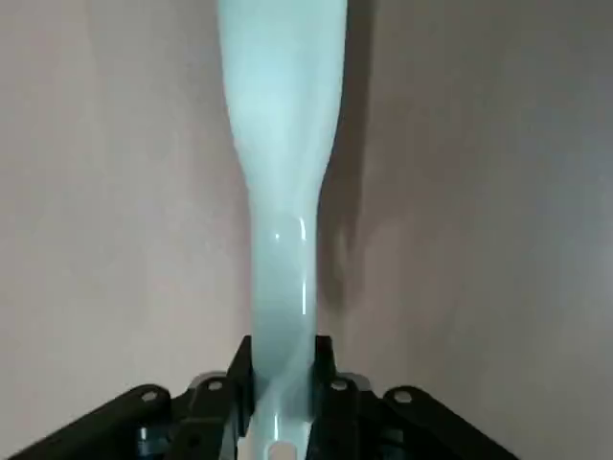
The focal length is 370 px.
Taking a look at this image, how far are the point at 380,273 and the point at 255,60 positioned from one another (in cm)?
13.4

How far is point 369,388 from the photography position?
12.0 cm

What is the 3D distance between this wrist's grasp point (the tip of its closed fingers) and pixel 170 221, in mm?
101

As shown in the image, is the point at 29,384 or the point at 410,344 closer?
the point at 410,344

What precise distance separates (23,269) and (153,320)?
81 mm

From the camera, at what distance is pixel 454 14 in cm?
16.1

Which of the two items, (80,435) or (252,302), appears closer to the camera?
(80,435)

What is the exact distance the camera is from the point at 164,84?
0.583 ft

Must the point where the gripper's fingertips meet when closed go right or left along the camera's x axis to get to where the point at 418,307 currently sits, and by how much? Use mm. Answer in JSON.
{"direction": "right", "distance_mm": 72}

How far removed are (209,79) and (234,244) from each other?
0.281ft

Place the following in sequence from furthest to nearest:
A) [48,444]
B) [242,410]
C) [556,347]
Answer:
[556,347] > [242,410] > [48,444]

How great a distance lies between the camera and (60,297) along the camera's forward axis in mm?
225

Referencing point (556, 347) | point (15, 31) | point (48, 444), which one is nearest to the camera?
point (48, 444)

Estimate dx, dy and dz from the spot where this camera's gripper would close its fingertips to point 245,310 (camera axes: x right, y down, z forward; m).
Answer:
(-0.029, -0.006, 0.066)

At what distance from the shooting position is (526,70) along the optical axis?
0.551ft

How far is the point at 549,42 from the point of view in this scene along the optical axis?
164 mm

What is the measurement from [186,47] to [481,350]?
9.15 inches

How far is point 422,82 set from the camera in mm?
172

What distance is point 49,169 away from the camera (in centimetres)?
19.5

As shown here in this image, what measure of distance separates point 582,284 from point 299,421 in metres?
0.18

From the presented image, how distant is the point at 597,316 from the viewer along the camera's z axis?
0.21 metres

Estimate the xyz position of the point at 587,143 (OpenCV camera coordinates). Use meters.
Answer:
(0.136, -0.045, 0.179)

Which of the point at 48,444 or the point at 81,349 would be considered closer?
the point at 48,444

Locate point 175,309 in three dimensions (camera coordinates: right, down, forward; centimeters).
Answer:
(-8.0, 4.5, 22.4)

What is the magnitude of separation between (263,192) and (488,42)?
12.5 cm

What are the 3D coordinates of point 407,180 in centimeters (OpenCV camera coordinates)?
(5.1, -2.8, 18.9)

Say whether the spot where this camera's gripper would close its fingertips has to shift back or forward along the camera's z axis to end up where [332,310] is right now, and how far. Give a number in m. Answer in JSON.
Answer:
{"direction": "forward", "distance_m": 0.063}
